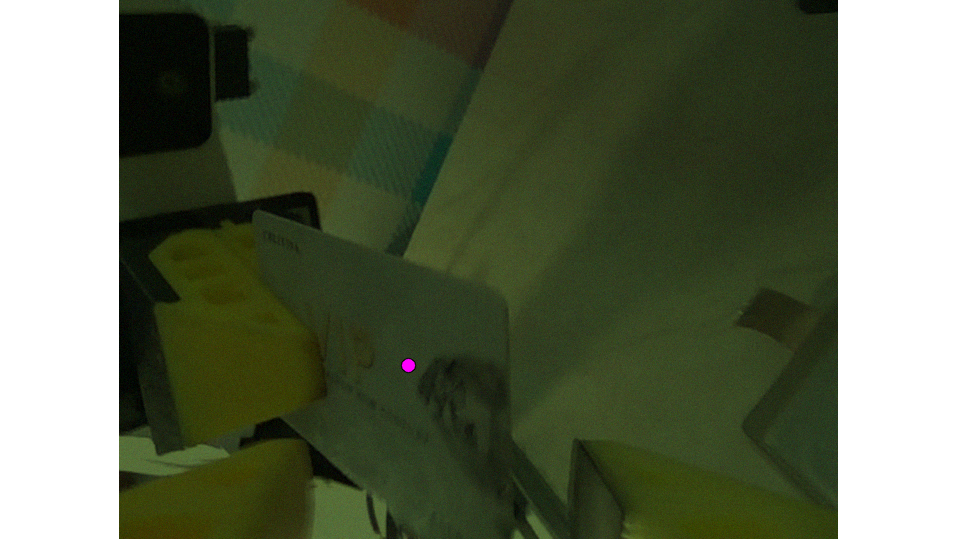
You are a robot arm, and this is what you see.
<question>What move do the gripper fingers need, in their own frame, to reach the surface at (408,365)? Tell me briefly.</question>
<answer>Travel 0.2 inches left, 0.1 inches up and 0.9 inches forward.</answer>
